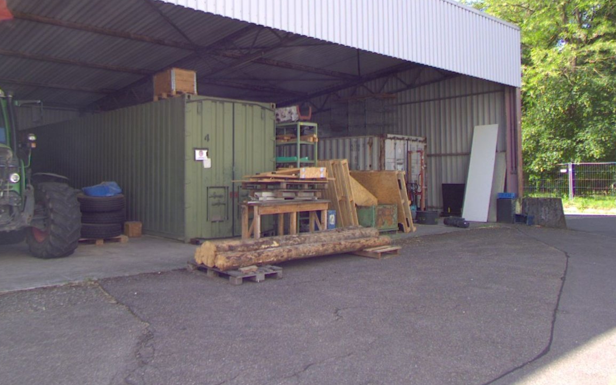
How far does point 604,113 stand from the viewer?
2514cm

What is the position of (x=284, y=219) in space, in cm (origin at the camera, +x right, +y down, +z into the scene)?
(-54, 56, 1175)

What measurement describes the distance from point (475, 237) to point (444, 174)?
6.32m

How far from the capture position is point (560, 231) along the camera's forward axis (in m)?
14.3

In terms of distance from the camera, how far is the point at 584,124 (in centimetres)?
2646

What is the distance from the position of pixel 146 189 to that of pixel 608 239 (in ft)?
34.5

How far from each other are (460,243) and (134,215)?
6.90 m

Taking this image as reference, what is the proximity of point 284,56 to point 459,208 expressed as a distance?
7.40 metres

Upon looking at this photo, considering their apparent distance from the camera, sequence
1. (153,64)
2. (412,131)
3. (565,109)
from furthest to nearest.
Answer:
(565,109) → (412,131) → (153,64)

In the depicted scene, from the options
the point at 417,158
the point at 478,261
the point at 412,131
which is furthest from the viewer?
the point at 412,131

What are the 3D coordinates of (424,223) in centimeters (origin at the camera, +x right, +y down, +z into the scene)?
(307, 79, 1492)

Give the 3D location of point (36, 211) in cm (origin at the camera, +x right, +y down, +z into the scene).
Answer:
(-459, 31, 844)

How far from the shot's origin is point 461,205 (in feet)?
60.1

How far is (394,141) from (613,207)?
12110 millimetres

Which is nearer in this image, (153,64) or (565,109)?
(153,64)

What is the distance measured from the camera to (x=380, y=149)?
55.1ft

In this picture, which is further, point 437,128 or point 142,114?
point 437,128

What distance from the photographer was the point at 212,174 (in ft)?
34.9

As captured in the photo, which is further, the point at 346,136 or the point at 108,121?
the point at 346,136

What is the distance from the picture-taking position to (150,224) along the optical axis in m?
10.9

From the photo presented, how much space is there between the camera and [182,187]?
1012cm

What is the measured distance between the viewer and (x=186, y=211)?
1011cm

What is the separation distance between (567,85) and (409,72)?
34.9 ft
